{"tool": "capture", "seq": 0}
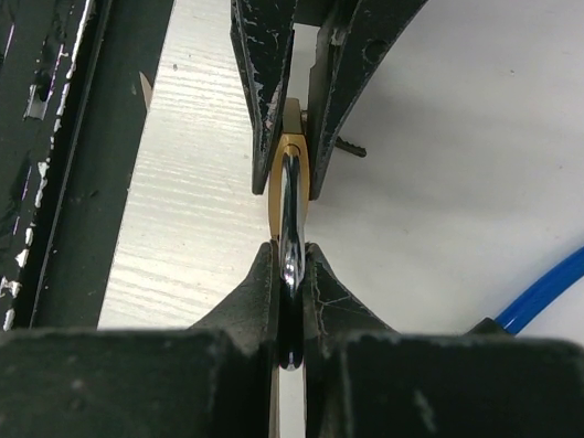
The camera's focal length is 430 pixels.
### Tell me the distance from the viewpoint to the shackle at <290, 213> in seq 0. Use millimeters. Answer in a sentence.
The camera sees the shackle at <290, 213> in seq 0 at a depth of 125 mm.

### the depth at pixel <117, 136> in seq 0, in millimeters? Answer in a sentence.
The distance between the lens and pixel <117, 136> in seq 0 is 251 mm.

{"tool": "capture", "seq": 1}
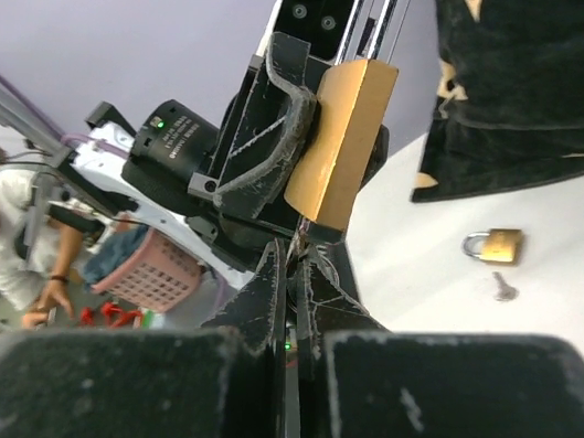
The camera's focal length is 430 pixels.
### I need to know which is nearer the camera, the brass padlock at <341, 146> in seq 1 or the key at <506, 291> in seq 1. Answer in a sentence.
Between the key at <506, 291> in seq 1 and the brass padlock at <341, 146> in seq 1, the nearer to the camera turns out to be the brass padlock.

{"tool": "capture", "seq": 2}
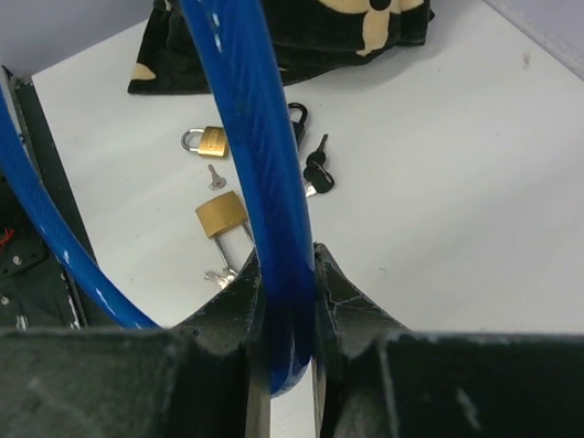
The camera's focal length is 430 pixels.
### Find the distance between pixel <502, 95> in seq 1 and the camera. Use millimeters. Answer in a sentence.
The distance between the lens and pixel <502, 95> in seq 1 is 510 mm.

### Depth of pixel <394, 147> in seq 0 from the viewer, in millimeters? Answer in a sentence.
Looking through the camera, pixel <394, 147> in seq 0 is about 230 mm away.

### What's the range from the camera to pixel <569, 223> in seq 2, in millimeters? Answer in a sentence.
In camera coordinates, pixel <569, 223> in seq 2 has a depth of 506 mm.

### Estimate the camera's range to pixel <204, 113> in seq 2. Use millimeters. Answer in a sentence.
The distance from the camera to pixel <204, 113> in seq 2 is 649 mm.

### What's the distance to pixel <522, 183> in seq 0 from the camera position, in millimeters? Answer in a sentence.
The estimated depth of pixel <522, 183> in seq 0 from the camera is 228 mm.

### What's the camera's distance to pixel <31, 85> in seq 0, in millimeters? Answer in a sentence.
The distance from the camera to pixel <31, 85> in seq 0 comes out to 235 mm.

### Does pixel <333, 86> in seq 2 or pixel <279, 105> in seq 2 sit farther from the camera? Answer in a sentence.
Of the two, pixel <333, 86> in seq 2 and pixel <279, 105> in seq 2, the farther is pixel <333, 86> in seq 2.

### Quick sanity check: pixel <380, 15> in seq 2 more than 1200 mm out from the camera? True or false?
false

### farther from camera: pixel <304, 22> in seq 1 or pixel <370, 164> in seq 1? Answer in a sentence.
Out of pixel <304, 22> in seq 1 and pixel <370, 164> in seq 1, the one further from the camera is pixel <304, 22> in seq 1.

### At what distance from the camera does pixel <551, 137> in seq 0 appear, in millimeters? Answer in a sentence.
The estimated depth of pixel <551, 137> in seq 0 from the camera is 227 mm.

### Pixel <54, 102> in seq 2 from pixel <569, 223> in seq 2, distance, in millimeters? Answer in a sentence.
The direct distance between pixel <54, 102> in seq 2 and pixel <569, 223> in seq 2 works out to 774 mm.

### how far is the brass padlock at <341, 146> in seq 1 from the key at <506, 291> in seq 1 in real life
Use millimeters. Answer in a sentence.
Between the key at <506, 291> in seq 1 and the brass padlock at <341, 146> in seq 1, the distance is 483 mm.

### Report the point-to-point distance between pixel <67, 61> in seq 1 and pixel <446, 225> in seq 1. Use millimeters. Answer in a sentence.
The actual distance between pixel <67, 61> in seq 1 and pixel <446, 225> in seq 1 is close to 680 mm.

